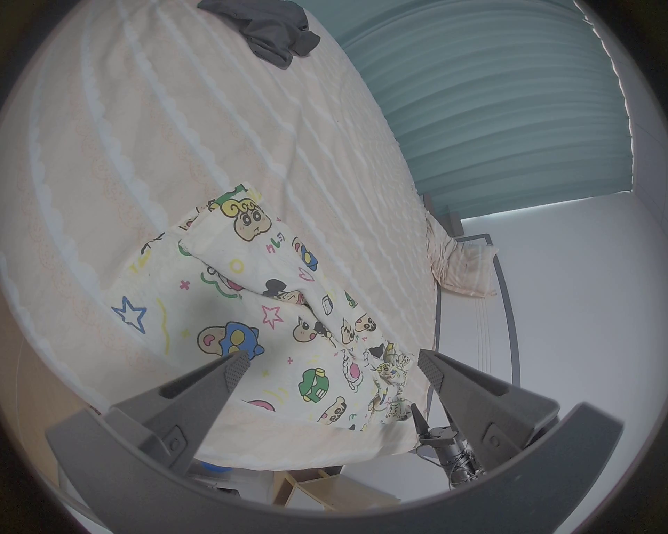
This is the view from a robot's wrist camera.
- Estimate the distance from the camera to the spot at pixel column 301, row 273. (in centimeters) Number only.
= 18.6
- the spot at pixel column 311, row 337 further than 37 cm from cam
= No.
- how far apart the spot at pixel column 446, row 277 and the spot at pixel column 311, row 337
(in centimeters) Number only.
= 110.3
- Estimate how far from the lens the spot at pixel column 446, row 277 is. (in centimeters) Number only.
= 102.2
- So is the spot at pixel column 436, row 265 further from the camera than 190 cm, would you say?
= No.
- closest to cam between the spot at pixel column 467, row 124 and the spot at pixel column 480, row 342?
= spot at pixel column 480, row 342
